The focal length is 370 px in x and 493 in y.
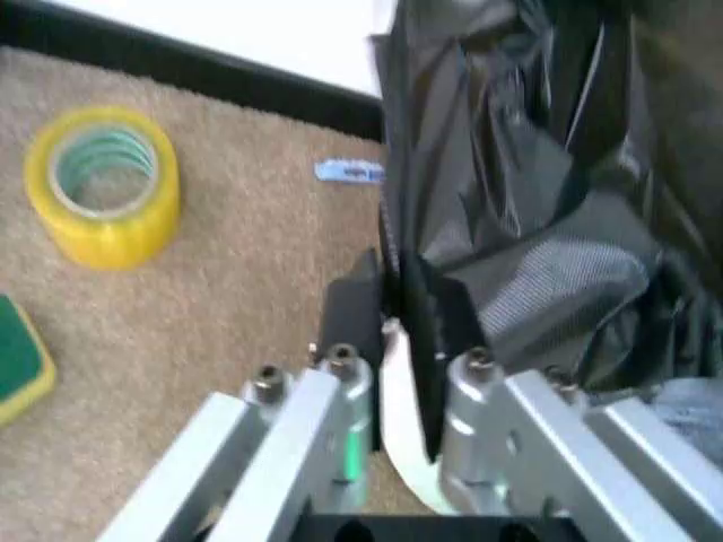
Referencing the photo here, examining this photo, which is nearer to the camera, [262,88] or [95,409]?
[95,409]

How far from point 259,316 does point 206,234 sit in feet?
0.30

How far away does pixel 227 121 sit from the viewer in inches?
17.62

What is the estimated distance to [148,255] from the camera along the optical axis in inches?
13.94

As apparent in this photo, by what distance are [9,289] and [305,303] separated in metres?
0.26

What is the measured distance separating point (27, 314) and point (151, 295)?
0.10 meters

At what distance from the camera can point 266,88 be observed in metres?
0.45

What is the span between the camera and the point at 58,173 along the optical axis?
32.8cm

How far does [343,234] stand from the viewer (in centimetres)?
44.4

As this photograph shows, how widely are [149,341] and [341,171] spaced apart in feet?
0.89

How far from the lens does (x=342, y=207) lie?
459 mm

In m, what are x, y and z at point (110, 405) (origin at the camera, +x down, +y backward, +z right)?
(0.081, -0.302, -0.209)

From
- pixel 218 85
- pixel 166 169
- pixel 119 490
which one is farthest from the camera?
pixel 218 85

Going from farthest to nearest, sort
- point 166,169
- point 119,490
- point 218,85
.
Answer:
point 218,85, point 166,169, point 119,490

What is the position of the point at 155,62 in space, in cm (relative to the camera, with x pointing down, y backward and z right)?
(-18.8, -41.8, -23.9)

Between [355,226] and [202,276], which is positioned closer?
[202,276]

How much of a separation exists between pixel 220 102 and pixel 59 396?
11.68 inches

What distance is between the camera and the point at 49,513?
26.3cm

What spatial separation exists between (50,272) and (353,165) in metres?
0.34

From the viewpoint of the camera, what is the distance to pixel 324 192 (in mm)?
458

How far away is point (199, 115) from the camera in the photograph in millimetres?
437

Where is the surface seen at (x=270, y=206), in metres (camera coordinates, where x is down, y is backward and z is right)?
(-0.062, -0.424, -0.104)

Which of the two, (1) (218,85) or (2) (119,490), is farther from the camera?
(1) (218,85)
